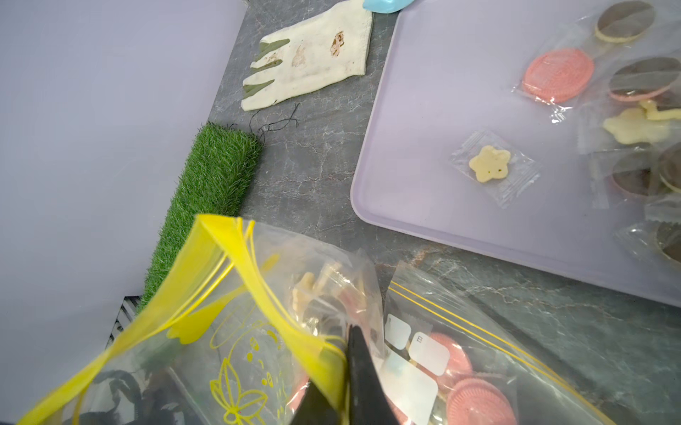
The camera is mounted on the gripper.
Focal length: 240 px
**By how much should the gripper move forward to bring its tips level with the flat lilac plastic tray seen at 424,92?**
~22.2 cm

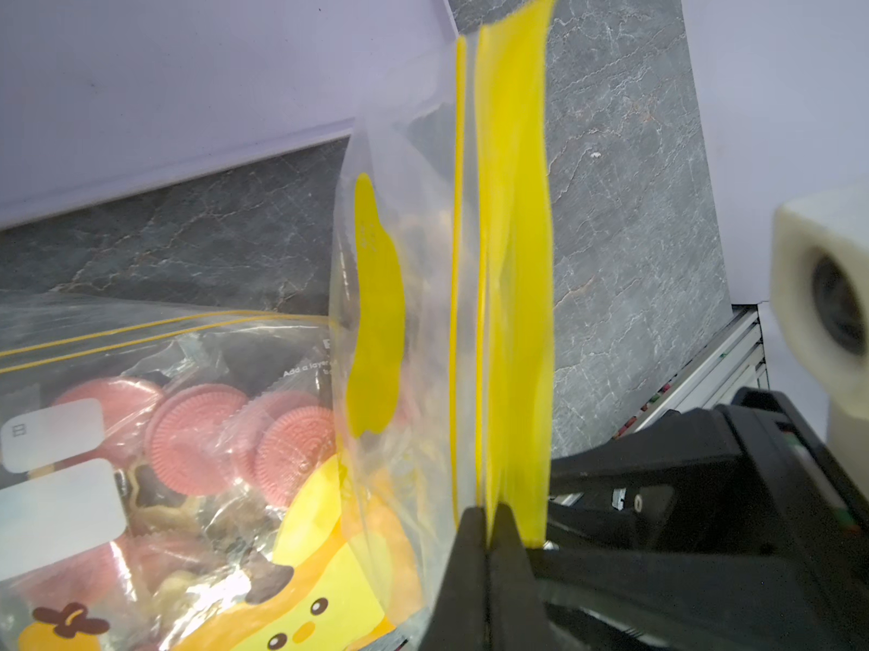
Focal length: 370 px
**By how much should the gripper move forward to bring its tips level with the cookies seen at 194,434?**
~5.9 cm

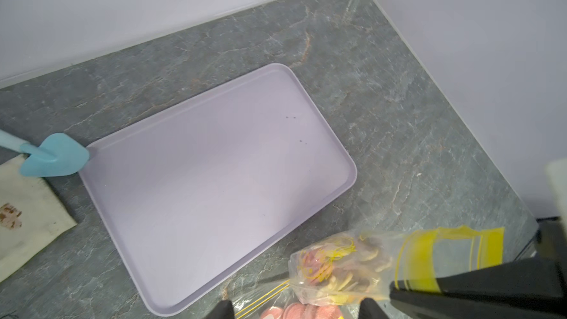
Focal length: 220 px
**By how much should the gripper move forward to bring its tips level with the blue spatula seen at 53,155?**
~24.1 cm

